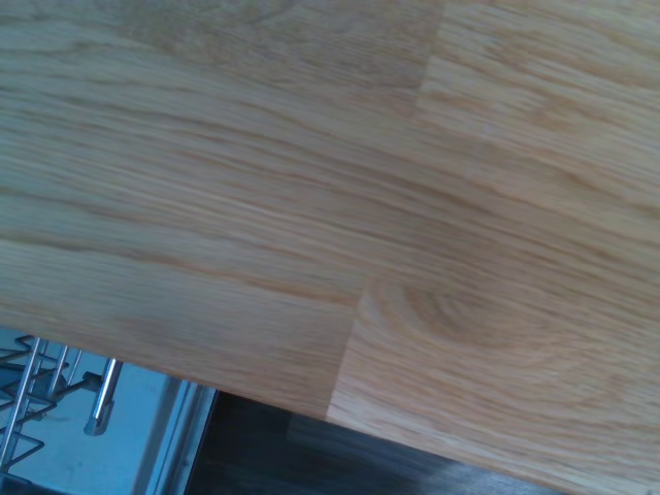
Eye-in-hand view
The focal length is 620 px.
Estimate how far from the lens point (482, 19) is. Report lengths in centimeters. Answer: 22.1 cm
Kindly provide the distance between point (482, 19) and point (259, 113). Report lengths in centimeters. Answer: 8.6 cm
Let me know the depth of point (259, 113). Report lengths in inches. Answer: 8.6 in
